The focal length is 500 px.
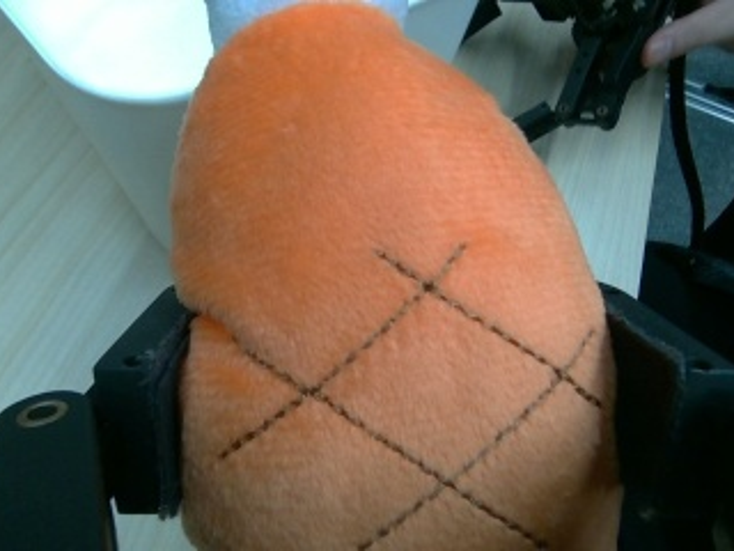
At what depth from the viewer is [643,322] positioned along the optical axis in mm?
76

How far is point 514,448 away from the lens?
2.45 inches

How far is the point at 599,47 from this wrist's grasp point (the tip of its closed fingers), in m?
0.263

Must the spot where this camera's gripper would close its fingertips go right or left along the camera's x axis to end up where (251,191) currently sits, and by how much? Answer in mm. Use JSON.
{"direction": "left", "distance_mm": 19}

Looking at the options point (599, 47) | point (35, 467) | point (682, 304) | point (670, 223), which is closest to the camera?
point (35, 467)

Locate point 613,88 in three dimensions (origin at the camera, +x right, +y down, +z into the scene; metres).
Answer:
(0.141, -0.107, 0.291)

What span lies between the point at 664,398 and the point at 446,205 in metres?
0.039

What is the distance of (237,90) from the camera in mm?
67

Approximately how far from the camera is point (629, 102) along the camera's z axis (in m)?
0.381

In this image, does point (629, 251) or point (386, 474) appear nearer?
point (386, 474)

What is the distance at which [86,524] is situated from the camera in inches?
1.83

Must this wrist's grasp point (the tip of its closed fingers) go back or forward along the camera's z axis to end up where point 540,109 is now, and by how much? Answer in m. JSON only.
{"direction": "forward", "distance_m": 0.195}

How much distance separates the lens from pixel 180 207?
0.227ft

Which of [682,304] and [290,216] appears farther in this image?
[682,304]

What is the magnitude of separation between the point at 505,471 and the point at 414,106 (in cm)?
4.7

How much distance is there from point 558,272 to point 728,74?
6.121 ft

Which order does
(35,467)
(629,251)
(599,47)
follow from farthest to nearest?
(629,251) → (599,47) → (35,467)

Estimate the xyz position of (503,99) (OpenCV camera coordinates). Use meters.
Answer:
(0.098, -0.127, 0.365)

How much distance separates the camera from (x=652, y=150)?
1.201 feet

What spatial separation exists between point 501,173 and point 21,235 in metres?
0.297

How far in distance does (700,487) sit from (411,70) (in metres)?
0.068

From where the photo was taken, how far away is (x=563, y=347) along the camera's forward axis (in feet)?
0.214

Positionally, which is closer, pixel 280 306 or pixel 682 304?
pixel 280 306

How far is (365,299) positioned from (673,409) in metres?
0.043

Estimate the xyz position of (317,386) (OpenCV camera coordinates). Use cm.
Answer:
(-0.6, 1.3, 6.0)

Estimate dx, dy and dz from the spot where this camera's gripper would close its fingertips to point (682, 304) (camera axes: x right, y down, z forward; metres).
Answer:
(0.253, 0.016, 0.303)

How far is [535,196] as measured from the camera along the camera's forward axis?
0.069 meters
